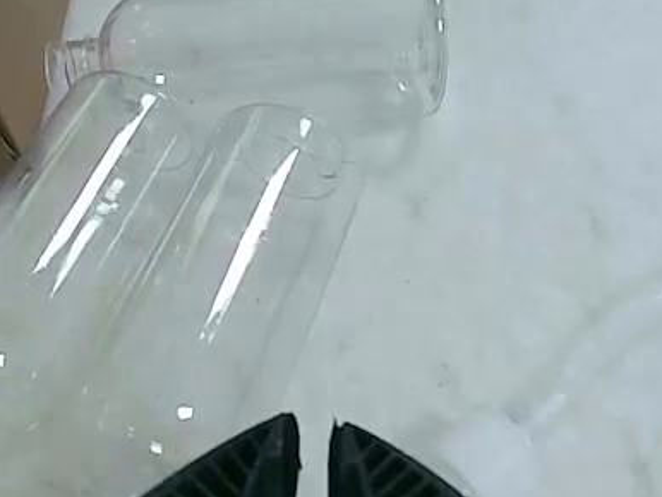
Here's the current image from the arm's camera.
Of the two, the spot at (385, 149) and the spot at (311, 338), the one nearest the camera is the spot at (311, 338).
The estimated depth of the spot at (83, 479) from the camera is 0.18 metres.
Out of the spot at (525, 280) and the spot at (397, 81), closest to the camera is the spot at (525, 280).
